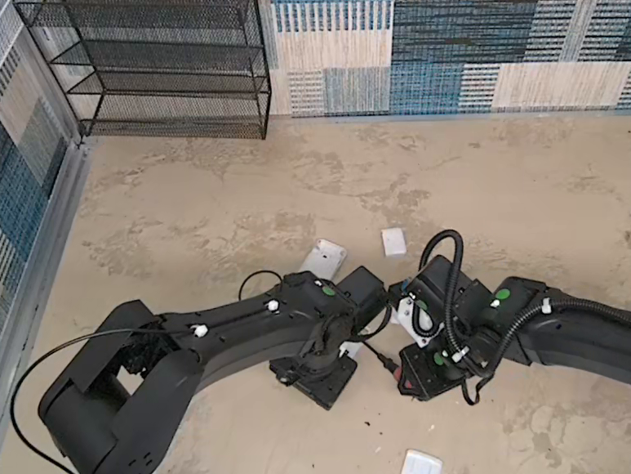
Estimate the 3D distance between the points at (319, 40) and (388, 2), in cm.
14.6
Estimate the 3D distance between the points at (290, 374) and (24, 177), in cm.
63.3
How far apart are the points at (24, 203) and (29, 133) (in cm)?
12.6
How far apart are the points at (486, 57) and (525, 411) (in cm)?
63.9
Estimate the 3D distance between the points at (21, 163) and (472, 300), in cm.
82.6
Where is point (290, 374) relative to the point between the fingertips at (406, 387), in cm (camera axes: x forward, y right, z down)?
-5.0, -15.4, -3.4
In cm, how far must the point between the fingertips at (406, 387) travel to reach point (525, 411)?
17.7
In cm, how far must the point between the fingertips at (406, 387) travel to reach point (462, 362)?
21.9
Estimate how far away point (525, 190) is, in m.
1.125
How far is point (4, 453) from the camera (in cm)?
84.9
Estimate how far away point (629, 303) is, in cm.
98.0
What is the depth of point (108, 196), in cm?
112.9
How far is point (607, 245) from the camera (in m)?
1.050
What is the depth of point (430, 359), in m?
0.755
